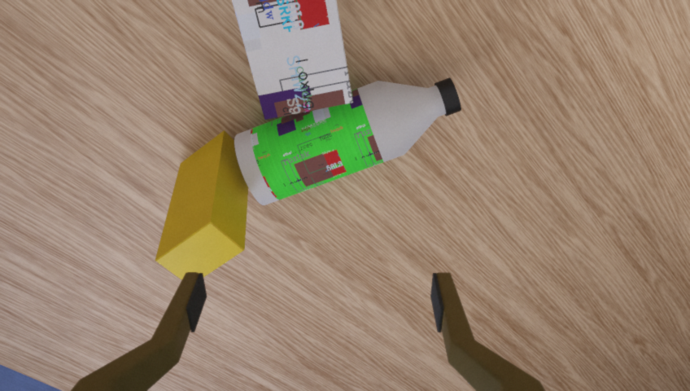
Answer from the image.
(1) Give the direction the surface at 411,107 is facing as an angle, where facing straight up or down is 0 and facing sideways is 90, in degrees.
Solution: 44 degrees
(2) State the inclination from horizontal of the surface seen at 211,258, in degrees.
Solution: 0 degrees
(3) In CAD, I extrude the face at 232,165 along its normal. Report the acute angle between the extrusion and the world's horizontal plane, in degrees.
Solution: 0 degrees
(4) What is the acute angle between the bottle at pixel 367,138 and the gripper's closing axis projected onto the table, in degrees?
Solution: 19 degrees
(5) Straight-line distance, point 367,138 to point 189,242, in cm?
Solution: 16.0 centimetres
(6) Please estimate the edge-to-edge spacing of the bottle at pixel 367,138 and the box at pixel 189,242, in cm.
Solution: 0.4 centimetres
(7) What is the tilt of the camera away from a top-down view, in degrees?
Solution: 36 degrees
